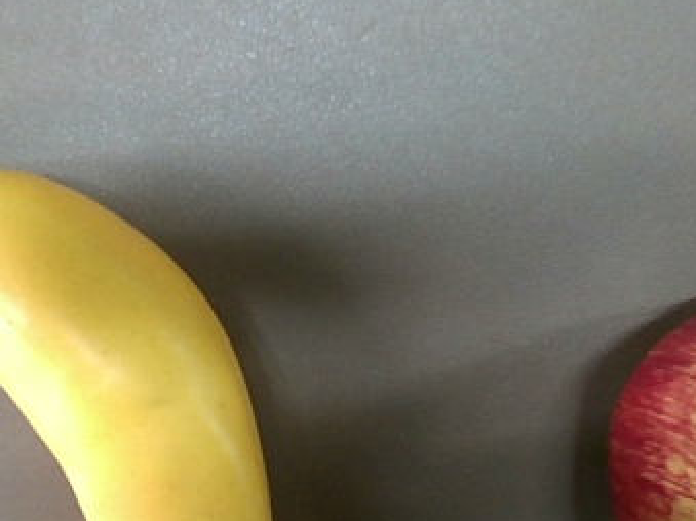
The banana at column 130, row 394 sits 12.9 cm from the camera.
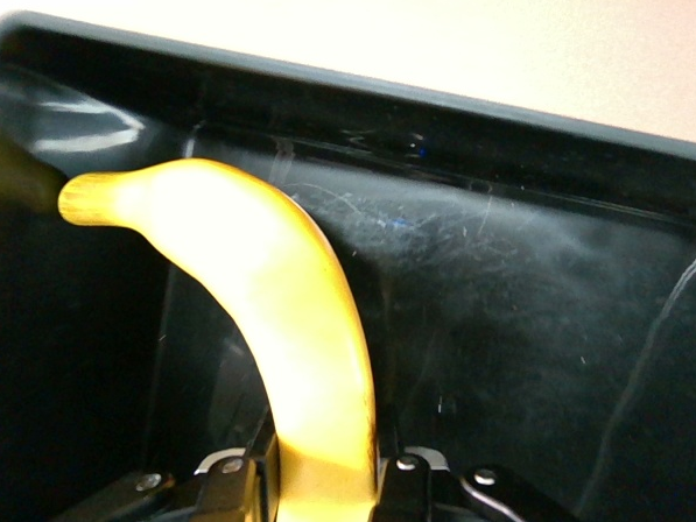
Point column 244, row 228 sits 12.8 cm from the camera.
